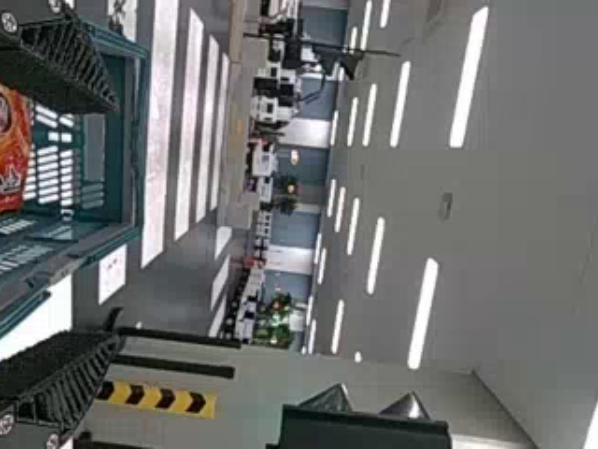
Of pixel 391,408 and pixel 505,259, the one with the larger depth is pixel 505,259.
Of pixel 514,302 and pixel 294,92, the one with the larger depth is pixel 294,92.
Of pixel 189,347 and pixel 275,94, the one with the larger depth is pixel 275,94.
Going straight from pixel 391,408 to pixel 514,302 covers five feet.
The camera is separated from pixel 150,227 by eleven feet.
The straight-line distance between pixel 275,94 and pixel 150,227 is twenty-one feet.
